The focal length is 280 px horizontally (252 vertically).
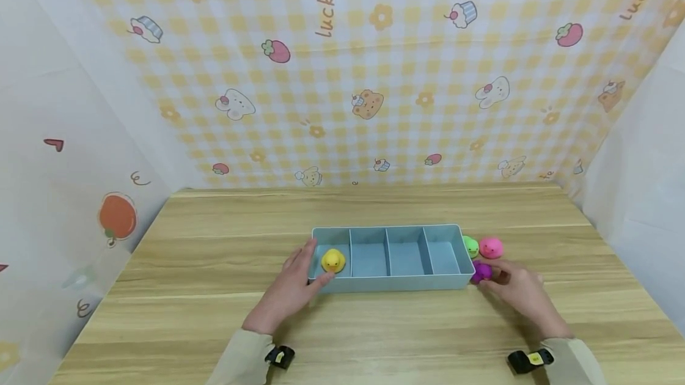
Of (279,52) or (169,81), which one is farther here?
(169,81)

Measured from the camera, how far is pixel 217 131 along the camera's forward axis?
0.619m

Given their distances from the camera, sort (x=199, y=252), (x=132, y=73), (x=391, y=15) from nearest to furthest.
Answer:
1. (x=391, y=15)
2. (x=132, y=73)
3. (x=199, y=252)

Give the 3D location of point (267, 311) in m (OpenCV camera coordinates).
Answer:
(-0.108, 0.191, 0.424)

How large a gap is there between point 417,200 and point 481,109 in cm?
27.1

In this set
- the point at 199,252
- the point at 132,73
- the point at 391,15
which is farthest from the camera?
the point at 199,252

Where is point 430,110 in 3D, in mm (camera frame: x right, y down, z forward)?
(181, -188, 572)

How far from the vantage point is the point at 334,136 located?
2.034ft

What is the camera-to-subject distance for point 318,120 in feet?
1.928

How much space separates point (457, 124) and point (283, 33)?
384 millimetres

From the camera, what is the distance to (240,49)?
48.6cm

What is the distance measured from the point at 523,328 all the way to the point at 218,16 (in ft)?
2.430

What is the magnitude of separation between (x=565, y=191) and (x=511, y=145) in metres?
0.209

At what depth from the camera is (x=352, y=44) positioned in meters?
0.480

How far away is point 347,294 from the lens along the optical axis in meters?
0.526

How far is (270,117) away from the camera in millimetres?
587

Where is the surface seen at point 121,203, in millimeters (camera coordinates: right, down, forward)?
(-464, 26, 639)

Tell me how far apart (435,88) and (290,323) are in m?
0.542

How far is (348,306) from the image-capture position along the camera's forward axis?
1.664 ft

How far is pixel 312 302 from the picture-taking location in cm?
51.8

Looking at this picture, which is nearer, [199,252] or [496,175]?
[199,252]

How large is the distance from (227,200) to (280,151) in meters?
0.202

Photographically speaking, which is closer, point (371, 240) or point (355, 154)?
point (371, 240)
